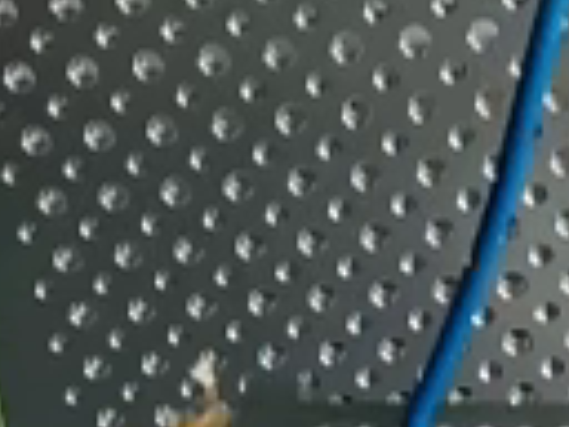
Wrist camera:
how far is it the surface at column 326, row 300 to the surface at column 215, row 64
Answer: Estimated: 8.3cm.
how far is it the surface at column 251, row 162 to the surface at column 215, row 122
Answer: Estimated: 1.6cm.
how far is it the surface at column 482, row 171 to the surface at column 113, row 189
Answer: Estimated: 11.6cm.
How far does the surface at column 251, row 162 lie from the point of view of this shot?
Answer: The depth is 41.1cm.
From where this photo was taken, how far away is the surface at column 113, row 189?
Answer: Approximately 42.7cm.
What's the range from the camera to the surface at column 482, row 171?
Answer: The depth is 39.7cm.
